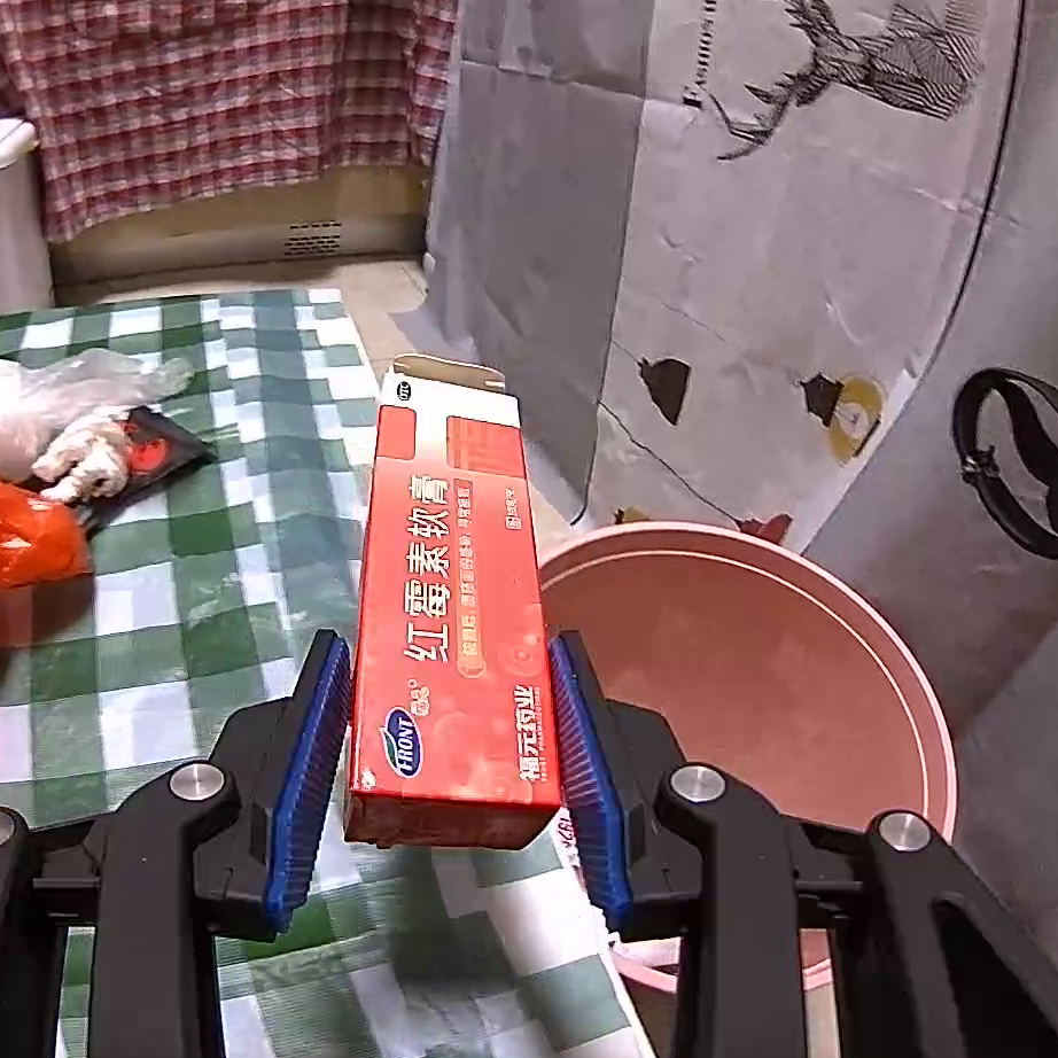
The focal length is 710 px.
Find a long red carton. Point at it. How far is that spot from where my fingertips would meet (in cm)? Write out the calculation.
Where the fingertips would meet: at (449, 655), depth ~ 13.1 cm
Long red carton: at (450, 573), depth ~ 13.0 cm
Ahead = object depth - fingertip depth = 13.0 - 13.1 = -0.1 cm
Right of the fingertips ~ 0.0 cm
Down from the fingertips ~ -1.6 cm
Total distance = sqrt(ahead**2 + right**2 + down**2) = sqrt((-0.1)**2 + 0.0**2 + (-1.6)**2) = 1.6 cm
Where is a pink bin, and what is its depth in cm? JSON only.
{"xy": [737, 676], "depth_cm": 39.9}
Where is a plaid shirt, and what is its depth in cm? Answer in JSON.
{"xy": [200, 12], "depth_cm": 81.9}
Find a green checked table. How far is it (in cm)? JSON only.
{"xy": [218, 370], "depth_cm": 38.2}
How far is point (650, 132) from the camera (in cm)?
52.4
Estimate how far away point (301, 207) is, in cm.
114.6
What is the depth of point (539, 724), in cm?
11.0
